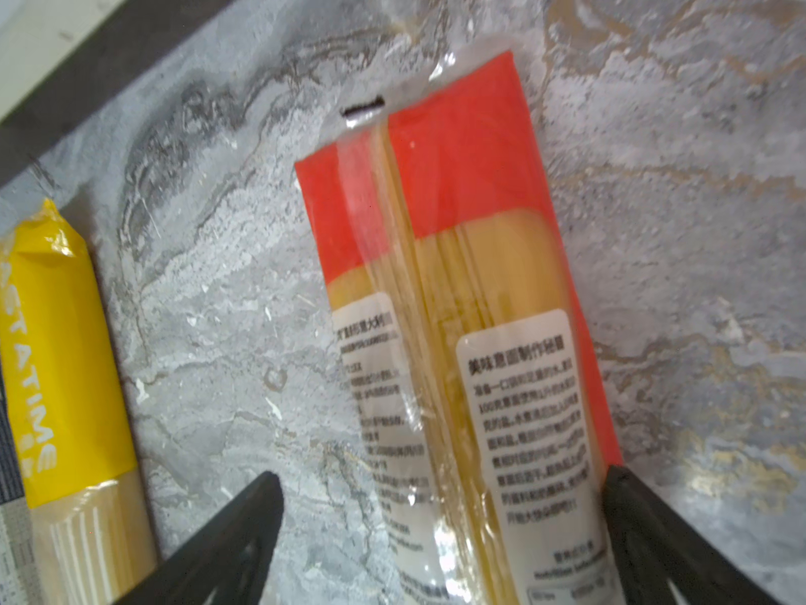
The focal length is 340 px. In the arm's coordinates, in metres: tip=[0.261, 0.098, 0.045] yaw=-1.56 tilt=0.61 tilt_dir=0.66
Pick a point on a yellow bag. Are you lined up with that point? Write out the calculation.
Yellow bag: at (65, 404)
Where the gripper would land if lowered vertically: (469, 440)
Gap right in the picture ≈ -0.218 m
Gap up in the picture ≈ -0.002 m
Picture right, in the arm's axes = (cos(yaw), sin(yaw)) = (cos(-1.56), sin(-1.56)) = (0.011, -1.000)
Picture up, in the arm's axes = (-sin(yaw), cos(yaw)) = (1.000, 0.011)
Move = gap right × picture right + gap up × picture up = -0.218 × (0.011, -1.000) + (-0.002) × (1.000, 0.011) = (-0.004, 0.218) m
Target = tip + move = (0.261, 0.098) + (-0.004, 0.218) = (0.257, 0.316) m
Length of the move = √((-0.004)² + 0.218²) = 0.218 m
Lined up (within 0.02 m)? 0.218 ≥ 0.02, so no
